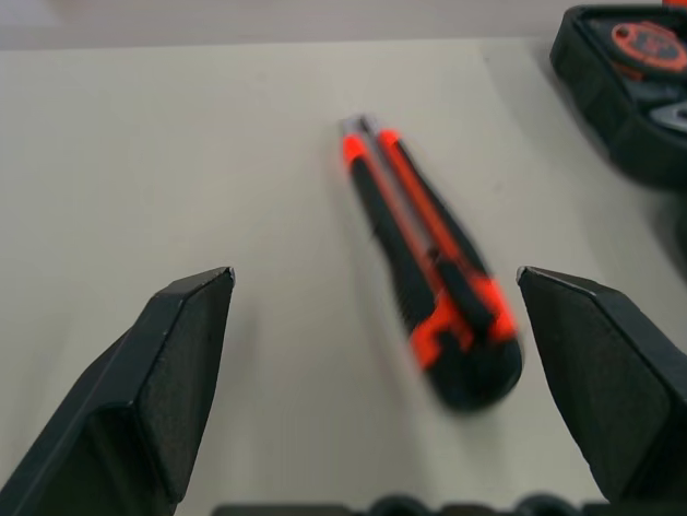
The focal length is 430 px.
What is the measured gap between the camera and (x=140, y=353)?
0.210 feet

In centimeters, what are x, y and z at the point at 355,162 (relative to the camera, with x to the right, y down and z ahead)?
(0.6, -4.4, 20.1)

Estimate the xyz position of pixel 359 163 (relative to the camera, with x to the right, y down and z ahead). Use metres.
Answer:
(0.008, -0.044, 0.200)

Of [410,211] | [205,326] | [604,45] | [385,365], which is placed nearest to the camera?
[205,326]

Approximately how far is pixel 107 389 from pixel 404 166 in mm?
159

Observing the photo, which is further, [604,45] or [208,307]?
[604,45]

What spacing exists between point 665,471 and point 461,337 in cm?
8.5

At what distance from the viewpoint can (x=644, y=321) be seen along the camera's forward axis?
0.225 ft

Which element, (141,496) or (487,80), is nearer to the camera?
(141,496)

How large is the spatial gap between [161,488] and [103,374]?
0.82 inches

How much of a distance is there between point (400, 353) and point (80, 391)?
110 mm

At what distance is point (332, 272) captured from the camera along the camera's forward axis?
17.1 centimetres

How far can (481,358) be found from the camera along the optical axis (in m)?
0.142

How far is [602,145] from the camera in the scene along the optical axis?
0.230m

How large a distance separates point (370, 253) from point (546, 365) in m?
0.096

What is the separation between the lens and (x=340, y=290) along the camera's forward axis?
0.166 m

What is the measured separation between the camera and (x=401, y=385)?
0.146 metres

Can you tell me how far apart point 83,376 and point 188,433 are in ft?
0.064

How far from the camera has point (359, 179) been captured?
195 millimetres

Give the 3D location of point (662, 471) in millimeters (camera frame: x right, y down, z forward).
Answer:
(46, 31, 62)

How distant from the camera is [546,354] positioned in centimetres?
9.1

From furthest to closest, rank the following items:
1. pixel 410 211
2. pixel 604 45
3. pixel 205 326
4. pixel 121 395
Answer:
pixel 604 45 > pixel 410 211 > pixel 205 326 > pixel 121 395

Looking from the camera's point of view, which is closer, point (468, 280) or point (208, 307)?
point (208, 307)
